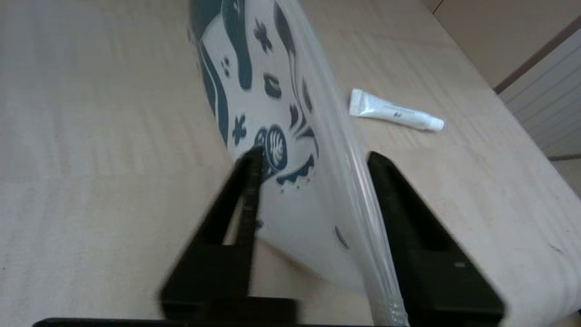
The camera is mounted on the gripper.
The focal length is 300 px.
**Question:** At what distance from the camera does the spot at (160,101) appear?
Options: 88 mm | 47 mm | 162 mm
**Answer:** 162 mm

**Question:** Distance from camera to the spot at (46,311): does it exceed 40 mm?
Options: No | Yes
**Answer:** Yes

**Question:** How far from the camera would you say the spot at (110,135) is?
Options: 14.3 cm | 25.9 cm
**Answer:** 14.3 cm

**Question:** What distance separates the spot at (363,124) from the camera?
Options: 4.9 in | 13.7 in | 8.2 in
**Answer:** 8.2 in

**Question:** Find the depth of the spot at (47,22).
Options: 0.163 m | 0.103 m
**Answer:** 0.163 m

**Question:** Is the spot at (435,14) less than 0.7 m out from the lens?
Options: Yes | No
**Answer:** Yes

